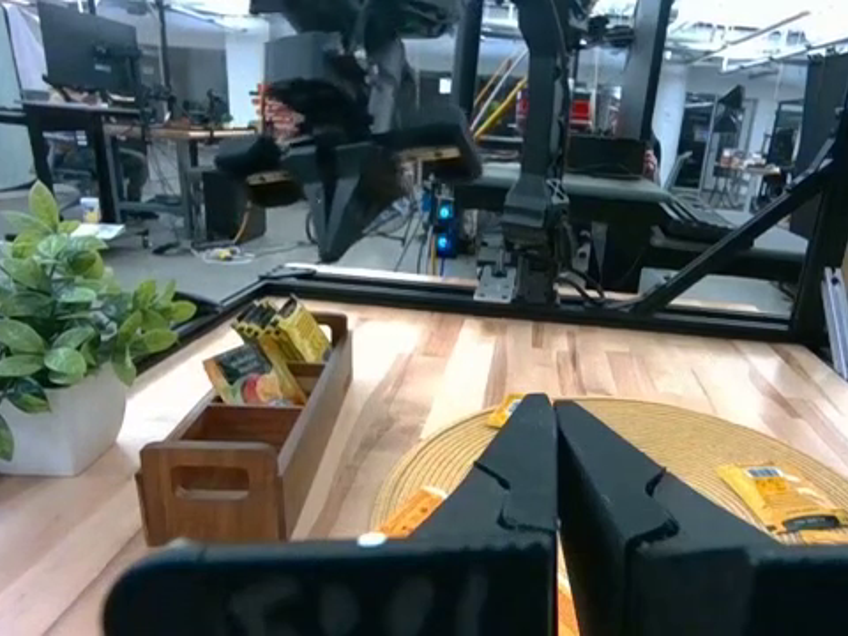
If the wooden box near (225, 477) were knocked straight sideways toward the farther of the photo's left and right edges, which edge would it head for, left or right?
right
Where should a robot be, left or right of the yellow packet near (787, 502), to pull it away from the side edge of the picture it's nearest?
left
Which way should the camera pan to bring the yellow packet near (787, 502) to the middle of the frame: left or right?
right
